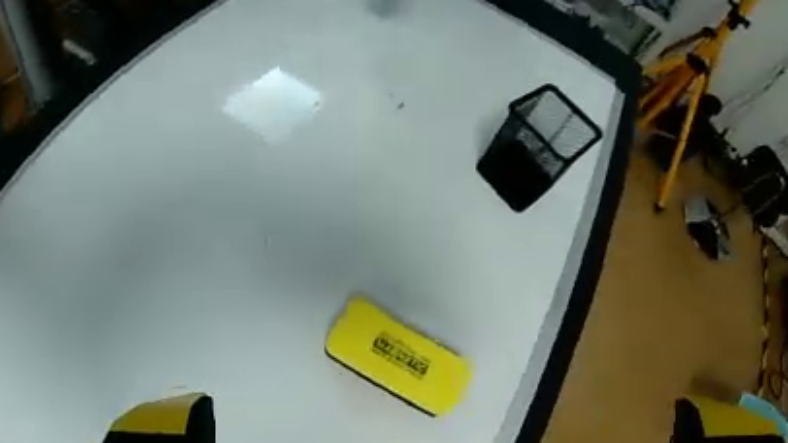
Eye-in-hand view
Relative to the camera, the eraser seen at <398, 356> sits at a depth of 11.7 in.
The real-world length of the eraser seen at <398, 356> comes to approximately 4.5 in.
